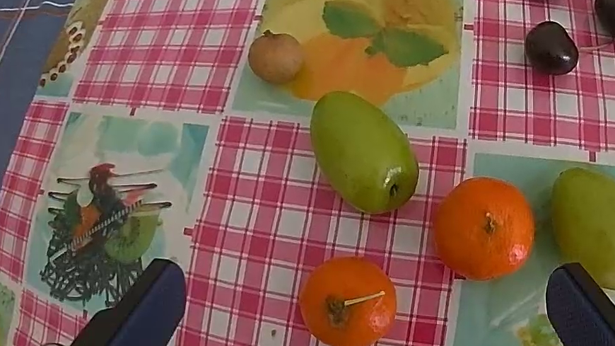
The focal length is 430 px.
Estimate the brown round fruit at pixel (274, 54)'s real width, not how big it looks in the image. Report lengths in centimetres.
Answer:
That'd be about 2.7 cm.
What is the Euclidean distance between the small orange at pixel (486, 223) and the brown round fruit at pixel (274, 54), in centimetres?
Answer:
Best guess: 12.2 cm.
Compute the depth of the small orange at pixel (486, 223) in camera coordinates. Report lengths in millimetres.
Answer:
The small orange at pixel (486, 223) sits about 148 mm away.
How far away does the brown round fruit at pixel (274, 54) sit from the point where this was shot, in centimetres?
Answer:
About 20.0 cm from the camera.
